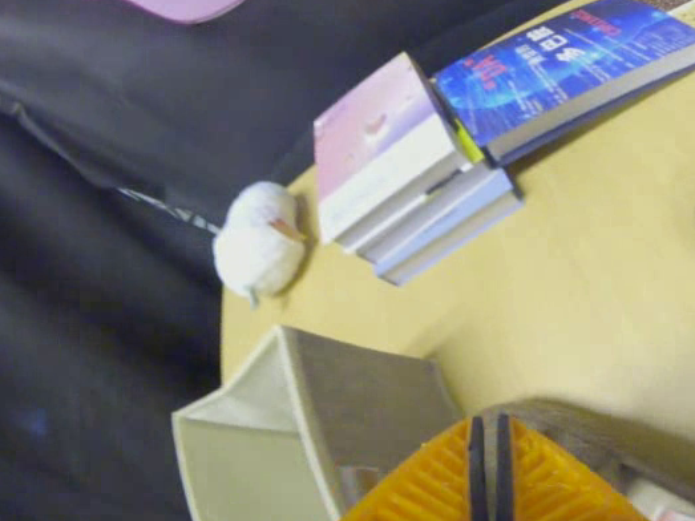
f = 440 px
How far is the surface at x=146, y=134 located from the surface at x=586, y=382? (in cm) -> 86.1
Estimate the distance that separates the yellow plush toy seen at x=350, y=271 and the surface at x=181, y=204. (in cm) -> no yellow plush toy in view
